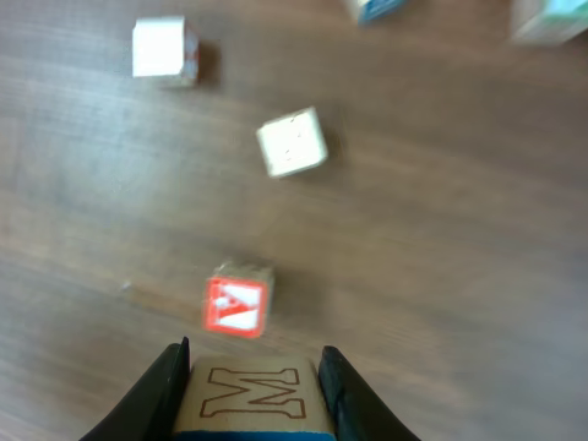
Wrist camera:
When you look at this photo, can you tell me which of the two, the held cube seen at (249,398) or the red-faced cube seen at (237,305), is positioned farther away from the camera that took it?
The red-faced cube

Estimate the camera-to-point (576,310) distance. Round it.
10 in

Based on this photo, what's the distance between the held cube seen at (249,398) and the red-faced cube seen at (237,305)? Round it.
5 in

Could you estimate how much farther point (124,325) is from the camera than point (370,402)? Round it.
8 in

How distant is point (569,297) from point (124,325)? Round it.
12 in

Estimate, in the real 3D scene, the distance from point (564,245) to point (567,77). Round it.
4 in

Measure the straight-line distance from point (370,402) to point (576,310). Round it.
10 in

